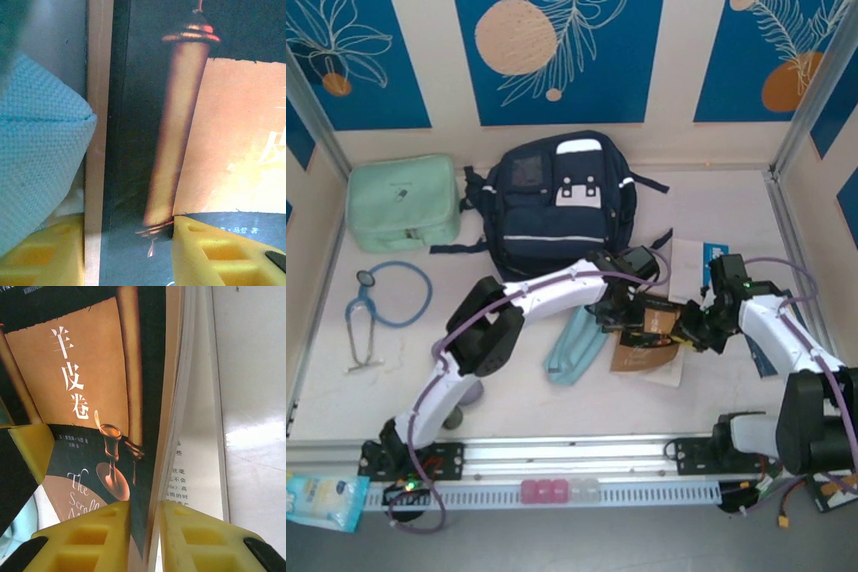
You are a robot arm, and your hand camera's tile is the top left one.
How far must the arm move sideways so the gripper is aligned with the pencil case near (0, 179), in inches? Left by 1.0 inches.
